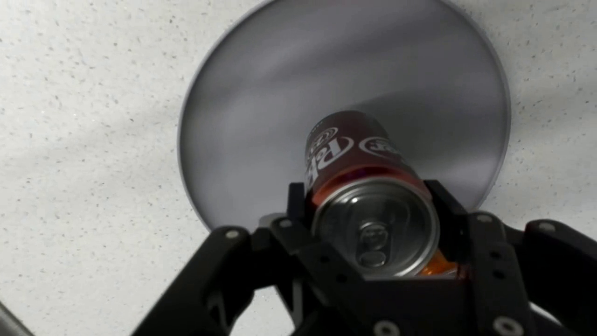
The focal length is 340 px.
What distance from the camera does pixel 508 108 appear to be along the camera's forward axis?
0.27 m

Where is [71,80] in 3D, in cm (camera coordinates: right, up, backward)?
(-16.6, 6.0, -24.6)

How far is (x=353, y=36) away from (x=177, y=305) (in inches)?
8.44

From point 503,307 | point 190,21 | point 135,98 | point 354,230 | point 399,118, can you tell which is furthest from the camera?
point 399,118

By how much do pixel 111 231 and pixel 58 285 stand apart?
0.290 feet

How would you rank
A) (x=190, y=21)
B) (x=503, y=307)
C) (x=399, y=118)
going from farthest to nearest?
(x=399, y=118) > (x=190, y=21) > (x=503, y=307)

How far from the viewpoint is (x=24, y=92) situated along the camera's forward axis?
0.25 metres

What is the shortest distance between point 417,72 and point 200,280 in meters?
0.23

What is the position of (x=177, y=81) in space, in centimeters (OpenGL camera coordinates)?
(-9.2, 6.1, -25.2)

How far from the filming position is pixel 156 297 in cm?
34.8

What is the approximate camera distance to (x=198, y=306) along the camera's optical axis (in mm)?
84

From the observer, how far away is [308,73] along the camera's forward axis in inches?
9.95

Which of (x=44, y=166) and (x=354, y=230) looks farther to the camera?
(x=44, y=166)

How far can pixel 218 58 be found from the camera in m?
0.23

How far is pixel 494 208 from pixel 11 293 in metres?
0.47

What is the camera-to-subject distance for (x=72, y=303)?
341 millimetres

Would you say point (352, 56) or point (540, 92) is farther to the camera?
point (540, 92)

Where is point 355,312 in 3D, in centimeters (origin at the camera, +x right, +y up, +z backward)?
(1.2, -3.2, -7.3)

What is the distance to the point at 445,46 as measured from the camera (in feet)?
0.82

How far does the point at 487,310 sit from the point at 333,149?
104 millimetres

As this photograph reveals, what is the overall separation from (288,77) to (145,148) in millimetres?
129

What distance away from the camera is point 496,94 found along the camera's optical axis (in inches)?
10.63

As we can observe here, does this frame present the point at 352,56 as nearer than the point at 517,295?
No
